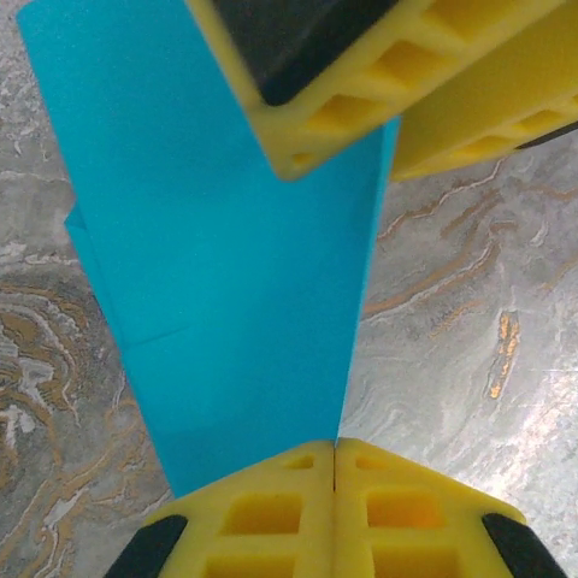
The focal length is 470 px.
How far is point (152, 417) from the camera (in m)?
0.114
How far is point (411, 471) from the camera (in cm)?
7.5
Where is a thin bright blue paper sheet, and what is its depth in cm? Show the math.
Pixel: (226, 270)
Endpoints: (80, 258), (394, 141)
Size in pixels = √((394 - 80)² + (258 - 141)²) = 335 px
Real size ≈ 8.3 cm
Distance = focal length × real size / size in pixels = 470 × 8.3 / 335 = 11.6 cm
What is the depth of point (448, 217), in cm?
13.2
